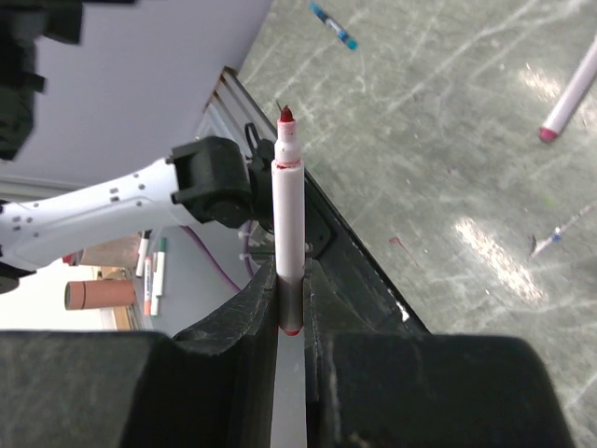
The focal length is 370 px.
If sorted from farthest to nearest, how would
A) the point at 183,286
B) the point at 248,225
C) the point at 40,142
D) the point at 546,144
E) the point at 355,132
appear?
the point at 183,286 > the point at 40,142 > the point at 248,225 > the point at 355,132 > the point at 546,144

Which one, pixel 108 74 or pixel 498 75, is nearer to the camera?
pixel 498 75

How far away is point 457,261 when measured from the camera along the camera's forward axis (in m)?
0.32

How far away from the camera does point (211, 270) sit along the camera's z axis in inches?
24.04

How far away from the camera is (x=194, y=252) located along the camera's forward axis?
2.161ft

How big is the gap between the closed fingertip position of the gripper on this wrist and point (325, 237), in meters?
0.27

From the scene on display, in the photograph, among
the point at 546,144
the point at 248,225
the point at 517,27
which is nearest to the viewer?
the point at 546,144

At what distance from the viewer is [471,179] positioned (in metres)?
0.31

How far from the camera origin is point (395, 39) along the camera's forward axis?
38.3 centimetres

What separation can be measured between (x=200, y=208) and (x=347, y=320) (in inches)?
12.53

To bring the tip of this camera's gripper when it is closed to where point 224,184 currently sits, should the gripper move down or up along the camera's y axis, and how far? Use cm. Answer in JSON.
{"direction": "up", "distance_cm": 5.6}

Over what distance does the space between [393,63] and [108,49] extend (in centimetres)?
41.6

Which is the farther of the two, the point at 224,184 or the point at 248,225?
the point at 248,225

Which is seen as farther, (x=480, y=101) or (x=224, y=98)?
(x=224, y=98)

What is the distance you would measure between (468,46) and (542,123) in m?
0.10

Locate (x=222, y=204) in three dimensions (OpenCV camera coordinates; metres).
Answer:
(-0.084, -0.017, 0.371)

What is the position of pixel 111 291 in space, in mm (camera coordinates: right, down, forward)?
(-442, 159, 830)

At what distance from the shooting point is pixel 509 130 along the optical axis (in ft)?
0.97

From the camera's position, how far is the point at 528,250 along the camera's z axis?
0.912ft

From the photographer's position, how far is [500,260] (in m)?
0.29

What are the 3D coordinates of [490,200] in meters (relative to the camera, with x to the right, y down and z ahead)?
(0.153, -0.018, 0.301)

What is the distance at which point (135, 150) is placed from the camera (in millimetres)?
662

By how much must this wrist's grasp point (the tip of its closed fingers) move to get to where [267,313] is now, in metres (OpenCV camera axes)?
(-0.004, 0.004, -0.059)

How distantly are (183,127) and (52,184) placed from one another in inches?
9.42

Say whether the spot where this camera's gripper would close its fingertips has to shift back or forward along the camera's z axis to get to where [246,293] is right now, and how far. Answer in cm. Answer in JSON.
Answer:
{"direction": "back", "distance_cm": 4.8}

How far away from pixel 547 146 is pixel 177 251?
0.62 metres

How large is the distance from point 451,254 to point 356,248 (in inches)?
4.11
